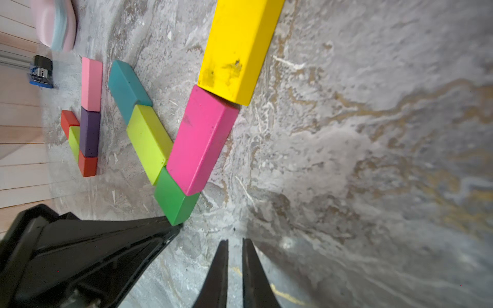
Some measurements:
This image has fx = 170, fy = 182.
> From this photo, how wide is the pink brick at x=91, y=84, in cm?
2.5cm
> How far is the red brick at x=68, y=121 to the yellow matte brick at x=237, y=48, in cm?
35.5cm
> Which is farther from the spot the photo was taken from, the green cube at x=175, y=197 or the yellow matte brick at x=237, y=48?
the green cube
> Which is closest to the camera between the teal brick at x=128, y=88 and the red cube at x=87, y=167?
the teal brick
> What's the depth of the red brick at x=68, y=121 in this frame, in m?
0.293m
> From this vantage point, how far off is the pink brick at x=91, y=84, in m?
0.220m
